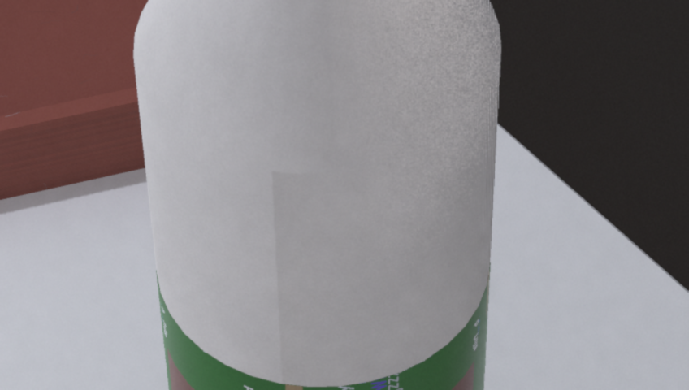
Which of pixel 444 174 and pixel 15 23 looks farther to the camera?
pixel 15 23

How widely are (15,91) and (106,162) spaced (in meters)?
0.06

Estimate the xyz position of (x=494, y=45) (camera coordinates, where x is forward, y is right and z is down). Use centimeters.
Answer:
(54.6, 3.5, -3.5)

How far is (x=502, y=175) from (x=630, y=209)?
476 mm

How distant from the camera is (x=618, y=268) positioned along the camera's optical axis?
2.661 feet

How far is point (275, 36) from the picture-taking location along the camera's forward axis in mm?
513

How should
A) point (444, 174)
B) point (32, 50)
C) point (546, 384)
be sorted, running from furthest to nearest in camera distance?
point (32, 50), point (546, 384), point (444, 174)

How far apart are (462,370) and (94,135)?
263mm

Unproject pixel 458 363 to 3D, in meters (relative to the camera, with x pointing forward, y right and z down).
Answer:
(0.600, 0.030, 0.044)

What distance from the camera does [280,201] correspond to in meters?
0.53

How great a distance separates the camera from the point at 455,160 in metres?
0.54

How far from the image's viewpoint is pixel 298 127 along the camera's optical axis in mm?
519

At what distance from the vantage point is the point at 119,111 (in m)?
0.82

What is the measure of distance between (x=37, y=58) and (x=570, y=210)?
21.4cm

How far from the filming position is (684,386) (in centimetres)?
77.5

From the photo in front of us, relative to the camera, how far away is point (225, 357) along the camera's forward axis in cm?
58.2

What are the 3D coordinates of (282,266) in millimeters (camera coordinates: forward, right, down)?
(547, -15, 17)

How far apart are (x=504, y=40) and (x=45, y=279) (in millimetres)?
574

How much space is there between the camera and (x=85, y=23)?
2.943ft

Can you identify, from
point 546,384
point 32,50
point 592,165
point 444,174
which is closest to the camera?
point 444,174

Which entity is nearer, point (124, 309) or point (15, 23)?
point (124, 309)

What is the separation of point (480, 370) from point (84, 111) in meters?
0.25
